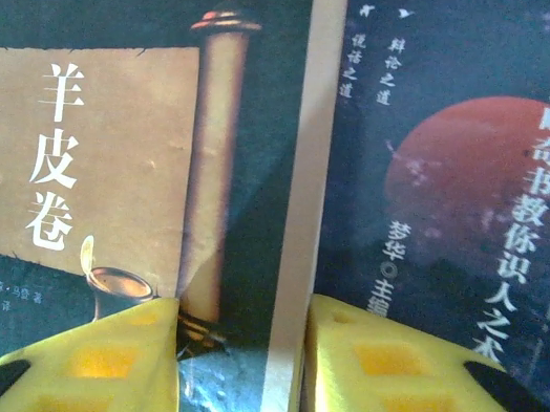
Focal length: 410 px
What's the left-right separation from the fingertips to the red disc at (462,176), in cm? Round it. 4 cm right
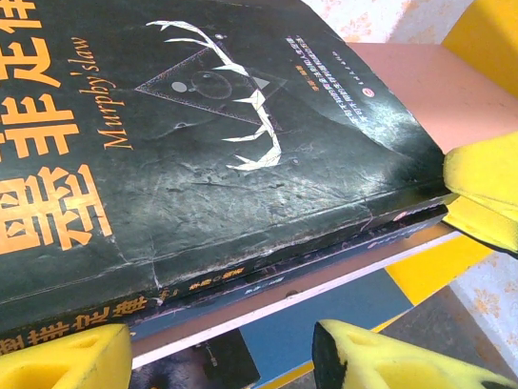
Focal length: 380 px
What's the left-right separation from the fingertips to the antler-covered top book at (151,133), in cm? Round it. 2 cm left
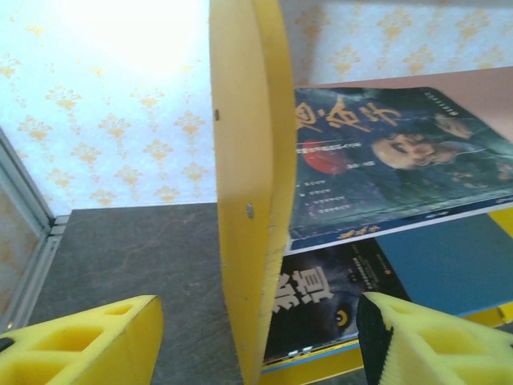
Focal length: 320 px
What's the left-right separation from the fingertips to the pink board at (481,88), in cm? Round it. 26 cm right
